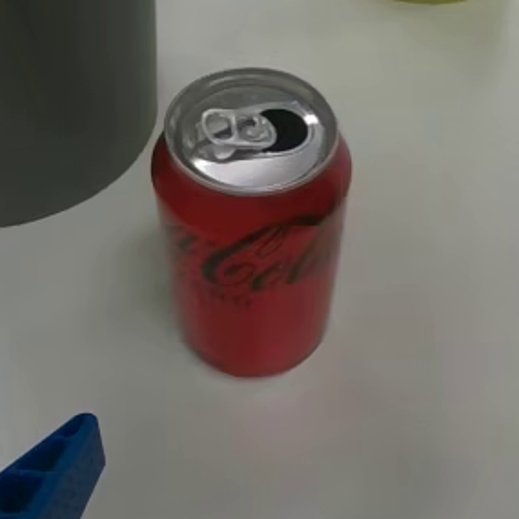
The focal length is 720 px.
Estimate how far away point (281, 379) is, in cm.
30.4
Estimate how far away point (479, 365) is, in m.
0.32
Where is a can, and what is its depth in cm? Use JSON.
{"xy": [250, 192], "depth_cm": 20.9}
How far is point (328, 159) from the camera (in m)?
0.22
